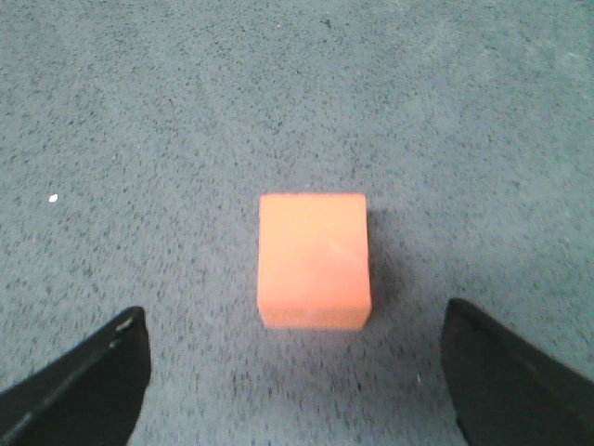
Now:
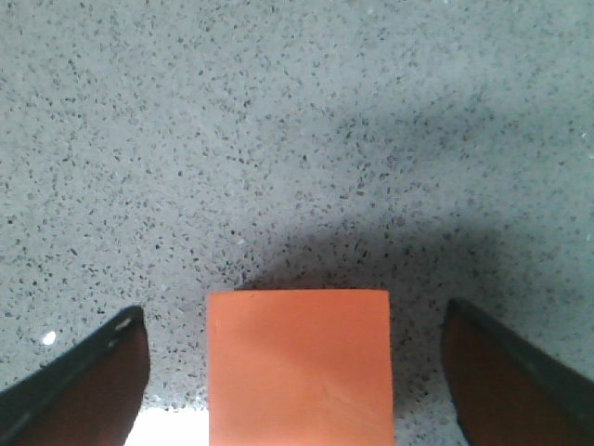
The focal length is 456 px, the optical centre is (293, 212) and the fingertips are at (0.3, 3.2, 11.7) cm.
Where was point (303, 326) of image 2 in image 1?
[314, 212]
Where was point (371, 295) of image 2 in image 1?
[355, 196]
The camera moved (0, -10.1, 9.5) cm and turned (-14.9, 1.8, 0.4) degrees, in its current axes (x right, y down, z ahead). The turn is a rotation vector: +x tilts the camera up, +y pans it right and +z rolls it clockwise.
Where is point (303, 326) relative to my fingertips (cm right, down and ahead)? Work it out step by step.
Same point in image 1: (314, 212)
Lens distortion: small
With the camera's turn undone = (314, 212) rotated by (14.9, -1.8, -0.4) degrees = (300, 91)
Parallax in y = 91 - 326 = -235 px
Pixels from centre = 91 - 212 = -121 px
Depth = (focal length × move down - pixels from centre × move ahead) / parallax = (456 × (-10.1) - (-121) × 9.5) / (-235) = (-4605.6 - (-1149.5)) / (-235) = -3456.1 / (-235) = 14.7 cm
Right of the camera = (x - centre x) × depth / focal length = (303 - 293) × 14.7 / 456 = 0.3 cm
Down from the camera = (y - centre y) × depth / focal length = (326 - 212) × 14.7 / 456 = 3.7 cm
Offset = (right, down, depth) - fingertips = (0.3, 3.7, 14.7) - (0.3, 3.2, 11.7) = (0.0, 0.5, 3.0) cm
Would the fingertips close on that exact spot? no
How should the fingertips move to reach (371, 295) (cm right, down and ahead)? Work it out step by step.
Same point in image 1: (355, 196)
Lens distortion: small
With the camera's turn undone = (355, 196) rotated by (14.9, -1.8, -0.4) degrees = (342, 73)
Parallax in y = 73 - 295 = -222 px
Pixels from centre = 73 - 212 = -139 px
Depth = (focal length × move down - pixels from centre × move ahead) / parallax = (456 × (-10.1) - (-139) × 9.5) / (-222) = (-4605.6 - (-1320.5)) / (-222) = -3285.1 / (-222) = 14.8 cm
Right of the camera = (x - centre x) × depth / focal length = (371 - 293) × 14.8 / 456 = 2.5 cm
Down from the camera = (y - centre y) × depth / focal length = (295 - 212) × 14.8 / 456 = 2.7 cm
Offset = (right, down, depth) - fingertips = (2.5, 2.7, 14.8) - (0.3, 3.2, 11.7) = (2.2, -0.5, 3.1) cm
Would the fingertips close on that exact spot? no
